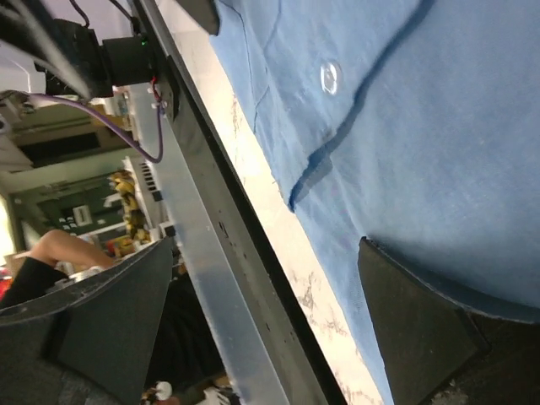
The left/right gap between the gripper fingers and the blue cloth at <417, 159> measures 2 inches to the right.
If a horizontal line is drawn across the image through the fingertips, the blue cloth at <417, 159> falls above it.
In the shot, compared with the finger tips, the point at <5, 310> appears lower.
